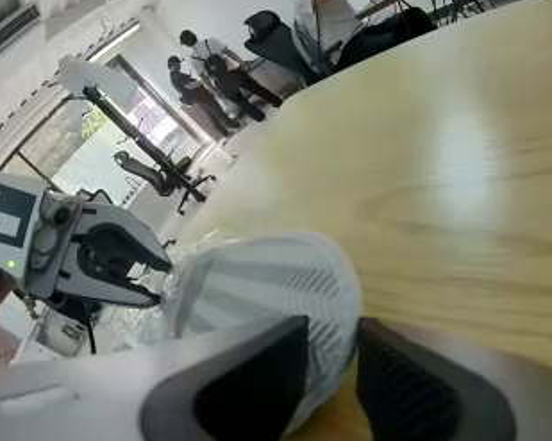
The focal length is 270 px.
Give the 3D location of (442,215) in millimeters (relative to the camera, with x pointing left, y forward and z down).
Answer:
(-99, 142, -1)

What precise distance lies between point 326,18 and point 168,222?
3.386 meters

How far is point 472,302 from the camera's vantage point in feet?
0.338

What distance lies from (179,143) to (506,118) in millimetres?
5775

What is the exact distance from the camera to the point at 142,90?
476.6 centimetres

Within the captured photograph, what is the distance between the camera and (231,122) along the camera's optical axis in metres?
4.453

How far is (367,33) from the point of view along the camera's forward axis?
1244 mm

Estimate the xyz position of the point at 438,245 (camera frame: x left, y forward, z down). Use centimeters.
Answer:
(-9.0, 13.4, 1.6)

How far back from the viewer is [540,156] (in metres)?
0.107

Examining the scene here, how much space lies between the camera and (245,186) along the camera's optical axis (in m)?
0.400

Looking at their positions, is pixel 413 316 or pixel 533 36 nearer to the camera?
pixel 413 316

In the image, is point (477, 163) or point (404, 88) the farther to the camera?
point (404, 88)

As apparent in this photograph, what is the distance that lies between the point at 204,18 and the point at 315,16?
144.04 inches

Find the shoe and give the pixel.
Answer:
[261,286]

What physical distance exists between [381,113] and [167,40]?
19.225 ft

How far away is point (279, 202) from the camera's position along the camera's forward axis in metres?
0.298

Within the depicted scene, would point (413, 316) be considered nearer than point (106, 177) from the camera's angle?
Yes

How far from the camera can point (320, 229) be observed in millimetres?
220
